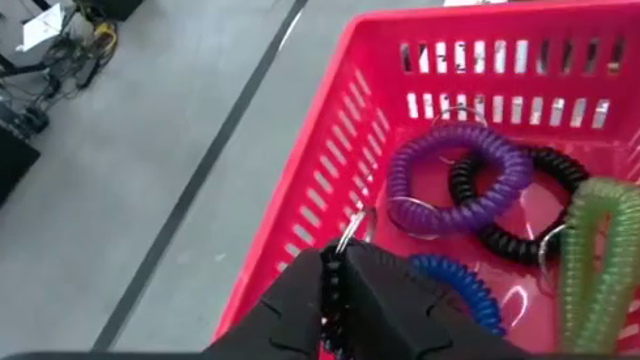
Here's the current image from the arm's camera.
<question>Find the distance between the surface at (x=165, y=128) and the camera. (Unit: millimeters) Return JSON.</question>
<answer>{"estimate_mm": 1886}</answer>
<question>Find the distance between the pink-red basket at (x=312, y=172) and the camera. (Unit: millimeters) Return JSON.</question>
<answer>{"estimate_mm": 149}</answer>
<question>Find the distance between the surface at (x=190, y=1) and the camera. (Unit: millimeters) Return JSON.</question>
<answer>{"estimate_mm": 2397}</answer>
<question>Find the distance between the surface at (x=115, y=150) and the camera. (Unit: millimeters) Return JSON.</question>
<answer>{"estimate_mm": 1934}</answer>
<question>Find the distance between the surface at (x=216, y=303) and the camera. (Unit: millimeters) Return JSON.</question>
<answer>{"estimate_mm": 1318}</answer>
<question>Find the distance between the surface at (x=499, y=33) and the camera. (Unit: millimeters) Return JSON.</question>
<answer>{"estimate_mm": 153}</answer>
